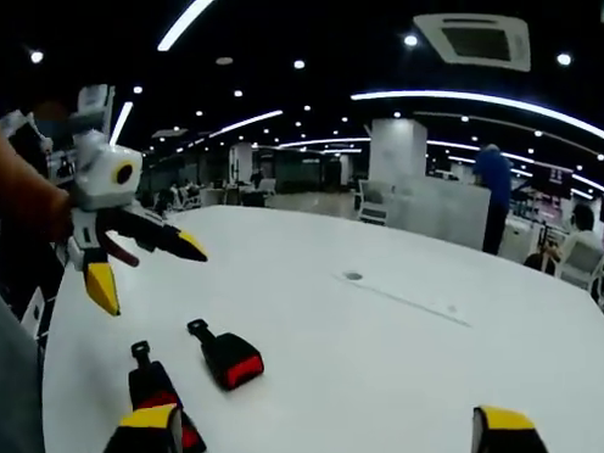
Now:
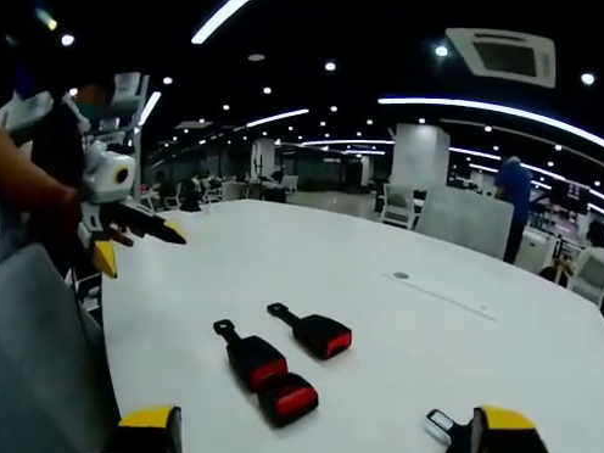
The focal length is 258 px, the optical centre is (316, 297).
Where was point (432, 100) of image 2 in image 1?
[406, 92]
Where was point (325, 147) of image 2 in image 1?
[303, 148]
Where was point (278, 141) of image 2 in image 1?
[255, 145]
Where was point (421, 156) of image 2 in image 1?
[398, 151]
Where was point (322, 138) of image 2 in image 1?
[298, 139]
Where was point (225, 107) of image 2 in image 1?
[199, 113]
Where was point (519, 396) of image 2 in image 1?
hidden
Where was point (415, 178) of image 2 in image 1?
[393, 173]
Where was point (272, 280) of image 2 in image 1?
[207, 294]
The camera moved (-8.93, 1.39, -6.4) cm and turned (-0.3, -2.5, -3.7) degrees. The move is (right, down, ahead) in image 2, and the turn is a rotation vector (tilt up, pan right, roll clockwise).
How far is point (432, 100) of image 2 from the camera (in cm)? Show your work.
Same point in image 1: (406, 92)
Lens distortion: too large to triangulate
Depth by eye: about 304.1 cm
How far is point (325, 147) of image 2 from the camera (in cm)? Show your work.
Same point in image 1: (303, 148)
Lens distortion: too large to triangulate
Depth by eye: about 548.4 cm
